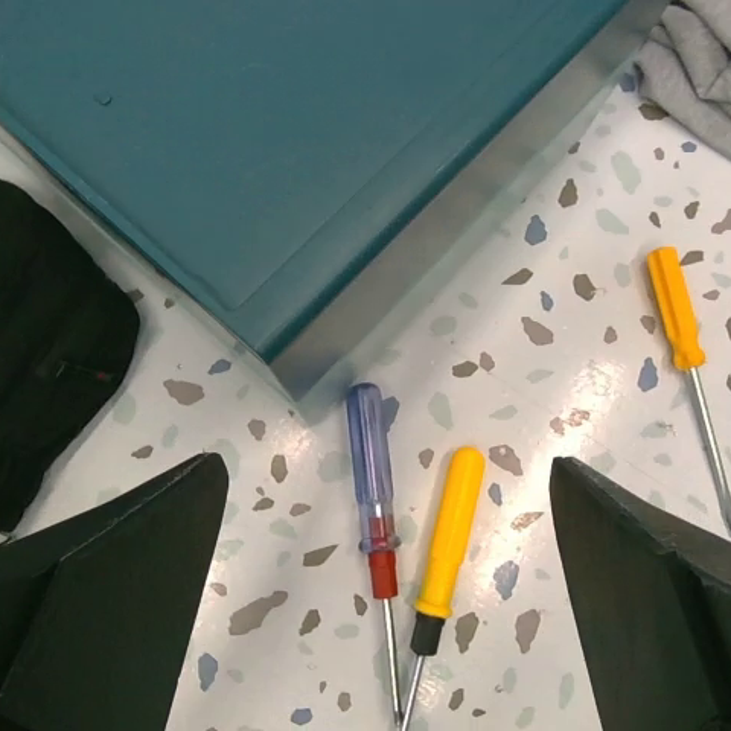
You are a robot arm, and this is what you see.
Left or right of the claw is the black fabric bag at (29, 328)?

Left for the black fabric bag at (29, 328).

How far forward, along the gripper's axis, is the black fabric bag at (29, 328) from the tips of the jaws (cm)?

Roughly 11.4 centimetres.

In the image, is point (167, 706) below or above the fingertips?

Point (167, 706) appears below the fingertips in the image.

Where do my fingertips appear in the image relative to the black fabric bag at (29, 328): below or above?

The fingertips appear below the black fabric bag at (29, 328) in the image.

